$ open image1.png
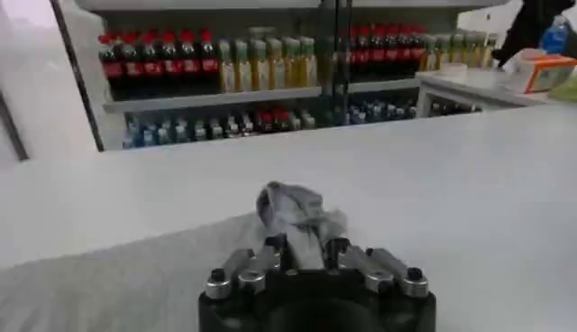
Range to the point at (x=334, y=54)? Approximately 119.4 cm
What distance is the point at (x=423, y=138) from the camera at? Approximately 55.2 cm
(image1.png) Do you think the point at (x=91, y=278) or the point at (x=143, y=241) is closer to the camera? The point at (x=91, y=278)
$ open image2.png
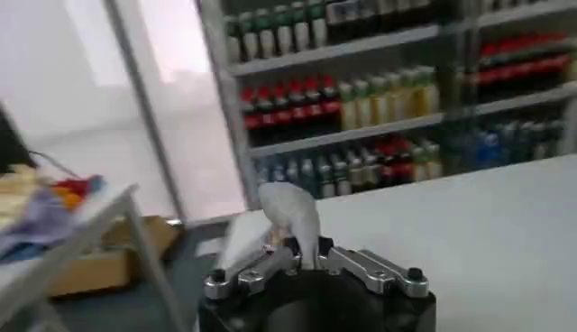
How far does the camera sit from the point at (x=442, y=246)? Approximately 41.3 cm
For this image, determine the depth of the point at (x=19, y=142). Approximately 94.3 cm
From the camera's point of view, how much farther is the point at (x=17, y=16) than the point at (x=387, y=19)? Approximately 48.1 cm
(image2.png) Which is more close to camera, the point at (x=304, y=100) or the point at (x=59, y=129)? The point at (x=304, y=100)
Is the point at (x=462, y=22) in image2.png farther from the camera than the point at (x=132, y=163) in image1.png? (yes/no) Yes
